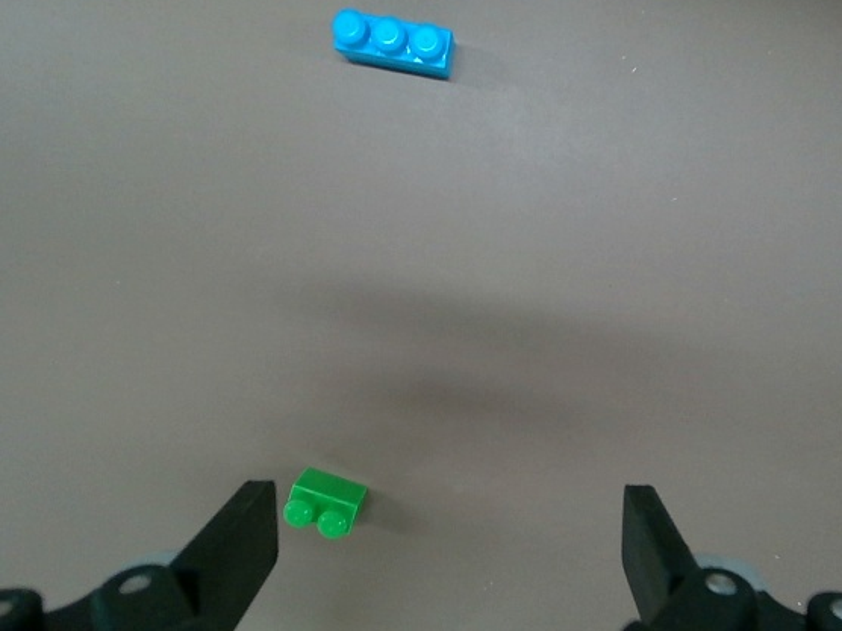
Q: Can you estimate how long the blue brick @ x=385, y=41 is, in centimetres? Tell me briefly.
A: Approximately 9.4 centimeters.
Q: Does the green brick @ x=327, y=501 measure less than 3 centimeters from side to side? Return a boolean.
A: false
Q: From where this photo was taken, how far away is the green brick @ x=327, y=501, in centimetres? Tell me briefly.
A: Close to 52.7 centimeters.
